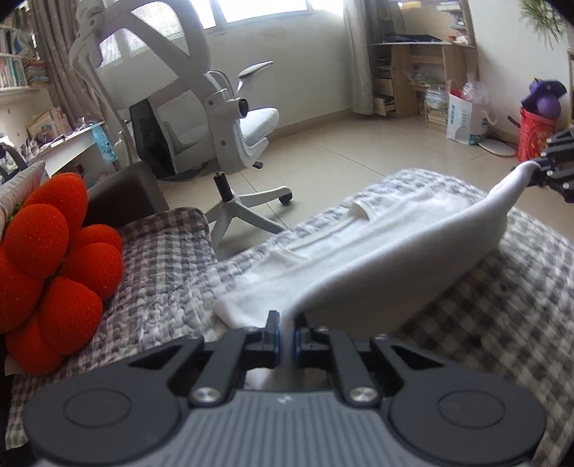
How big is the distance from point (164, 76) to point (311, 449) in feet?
2.620

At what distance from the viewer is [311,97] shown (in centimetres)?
202.7

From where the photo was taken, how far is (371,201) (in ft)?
1.299

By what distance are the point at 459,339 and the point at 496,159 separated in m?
1.649

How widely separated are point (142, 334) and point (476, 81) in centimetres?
231.3

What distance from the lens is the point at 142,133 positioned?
0.668 metres

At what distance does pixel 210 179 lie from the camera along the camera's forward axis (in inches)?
69.86

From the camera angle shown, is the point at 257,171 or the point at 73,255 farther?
the point at 257,171

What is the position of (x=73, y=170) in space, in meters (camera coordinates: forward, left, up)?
(1.332, 1.436, 0.563)

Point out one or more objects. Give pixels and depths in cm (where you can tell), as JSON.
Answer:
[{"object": "white office chair", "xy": [201, 119], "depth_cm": 67.4}, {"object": "white garment", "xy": [359, 248], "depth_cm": 33.5}, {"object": "red bin", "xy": [535, 133]}]

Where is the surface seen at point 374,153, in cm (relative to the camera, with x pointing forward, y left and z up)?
(152.8, -56.3, 62.4)

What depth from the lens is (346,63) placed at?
1908mm

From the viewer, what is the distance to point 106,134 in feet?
4.421

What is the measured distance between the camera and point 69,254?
15.37 inches

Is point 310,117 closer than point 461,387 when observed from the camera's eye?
No

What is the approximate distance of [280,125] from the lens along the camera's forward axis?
2095 millimetres

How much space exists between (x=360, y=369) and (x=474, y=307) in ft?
0.816

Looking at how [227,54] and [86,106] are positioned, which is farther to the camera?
[227,54]
